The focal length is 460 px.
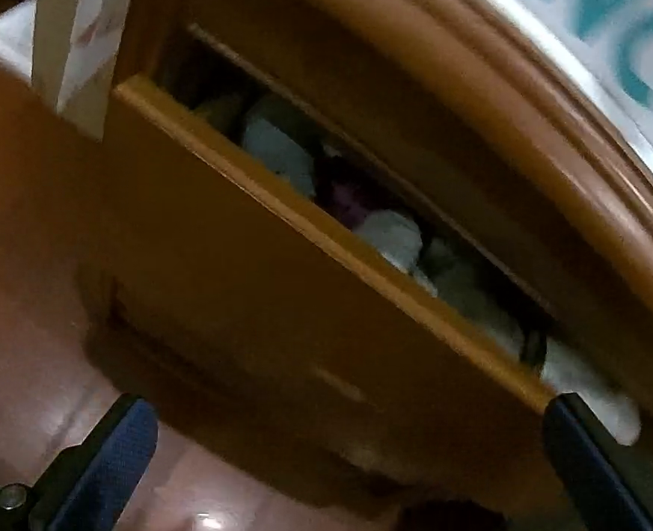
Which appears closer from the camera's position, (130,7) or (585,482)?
(585,482)

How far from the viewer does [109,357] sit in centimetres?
47.9

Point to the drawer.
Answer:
[293, 295]

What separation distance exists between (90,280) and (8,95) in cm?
33.8

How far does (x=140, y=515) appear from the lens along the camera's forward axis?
41.3 cm

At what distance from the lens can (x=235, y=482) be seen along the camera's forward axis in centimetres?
47.9

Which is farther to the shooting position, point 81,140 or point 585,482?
point 81,140

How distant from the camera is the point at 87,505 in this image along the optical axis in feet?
0.242

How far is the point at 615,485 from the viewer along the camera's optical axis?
0.068 meters

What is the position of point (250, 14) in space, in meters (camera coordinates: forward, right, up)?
(0.181, -0.035, 0.110)

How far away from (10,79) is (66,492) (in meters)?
0.734

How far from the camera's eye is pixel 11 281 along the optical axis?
453 mm

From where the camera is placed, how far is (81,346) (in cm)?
46.8

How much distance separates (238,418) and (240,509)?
0.109 meters

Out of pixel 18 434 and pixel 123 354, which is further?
pixel 123 354

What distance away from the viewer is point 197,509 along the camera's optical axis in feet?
1.457

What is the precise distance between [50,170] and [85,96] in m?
0.109

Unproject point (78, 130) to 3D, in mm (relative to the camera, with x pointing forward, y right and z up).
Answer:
(578, -360, 192)
